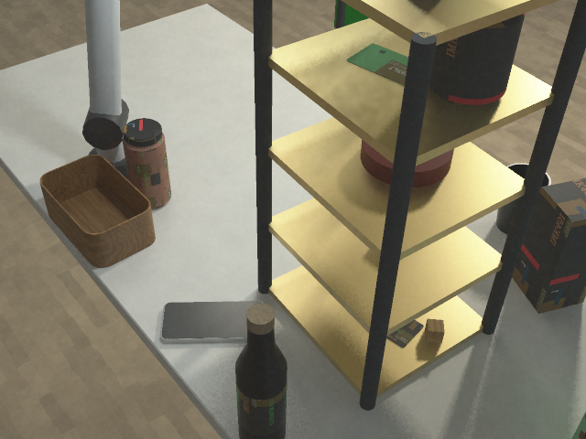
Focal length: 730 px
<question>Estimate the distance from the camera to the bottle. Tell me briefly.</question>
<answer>81.7 cm from the camera.</answer>
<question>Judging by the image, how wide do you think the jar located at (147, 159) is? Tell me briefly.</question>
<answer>About 6.6 cm across.</answer>
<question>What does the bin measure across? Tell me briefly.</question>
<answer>Best guess: 13.2 cm.</answer>
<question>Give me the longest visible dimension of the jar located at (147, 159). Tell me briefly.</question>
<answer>I'd guess 15.4 cm.</answer>
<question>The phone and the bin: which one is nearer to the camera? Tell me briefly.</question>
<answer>The phone, it seems.</answer>
